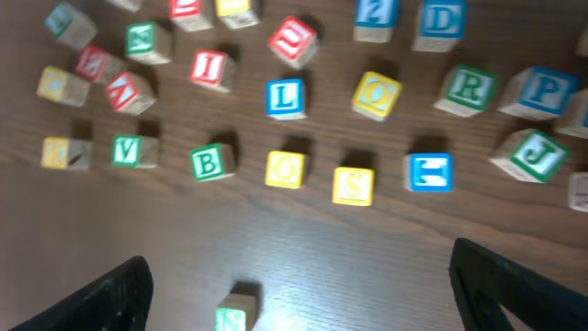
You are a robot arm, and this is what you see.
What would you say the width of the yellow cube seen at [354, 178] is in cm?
The yellow cube seen at [354, 178] measures 3.1 cm across.
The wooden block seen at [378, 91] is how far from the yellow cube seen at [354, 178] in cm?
In the real scene, the yellow cube seen at [354, 178] and the wooden block seen at [378, 91] are separated by 7.4 cm, point to point.
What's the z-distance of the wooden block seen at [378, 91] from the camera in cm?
The picture puts the wooden block seen at [378, 91] at a depth of 24.3 cm.
